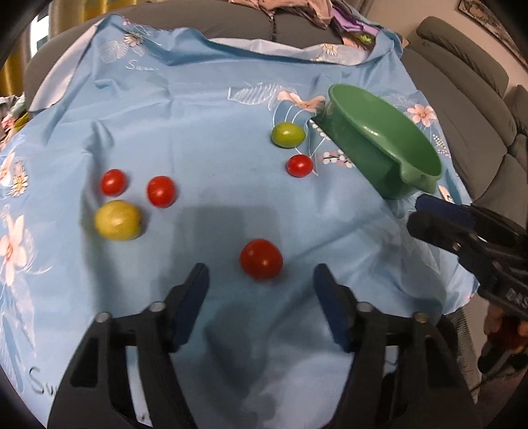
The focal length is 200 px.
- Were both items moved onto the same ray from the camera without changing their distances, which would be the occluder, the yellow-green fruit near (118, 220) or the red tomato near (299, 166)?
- The yellow-green fruit.
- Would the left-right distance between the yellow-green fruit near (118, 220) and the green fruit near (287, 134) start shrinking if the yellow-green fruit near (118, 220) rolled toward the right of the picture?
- Yes.
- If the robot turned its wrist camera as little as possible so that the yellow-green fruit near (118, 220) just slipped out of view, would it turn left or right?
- Right.
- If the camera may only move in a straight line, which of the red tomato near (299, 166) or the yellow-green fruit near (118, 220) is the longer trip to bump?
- The red tomato.
